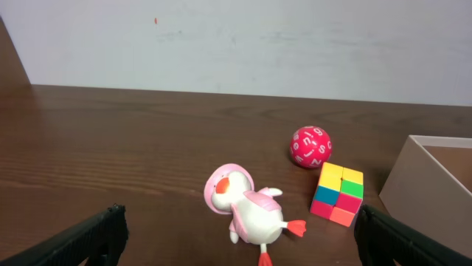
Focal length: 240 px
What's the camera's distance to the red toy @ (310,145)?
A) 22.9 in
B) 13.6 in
B

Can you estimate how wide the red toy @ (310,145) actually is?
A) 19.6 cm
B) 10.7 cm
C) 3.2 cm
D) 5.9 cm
D

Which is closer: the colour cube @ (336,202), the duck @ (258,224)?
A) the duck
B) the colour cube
A

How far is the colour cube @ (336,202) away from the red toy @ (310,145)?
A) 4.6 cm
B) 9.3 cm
B

